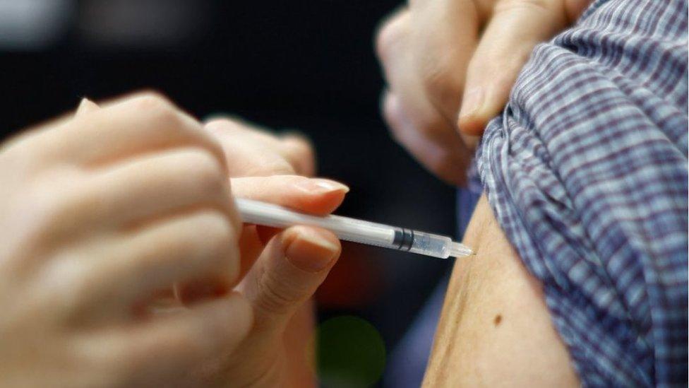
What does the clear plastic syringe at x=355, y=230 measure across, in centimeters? 0.6
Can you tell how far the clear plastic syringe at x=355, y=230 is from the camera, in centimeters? 30.3
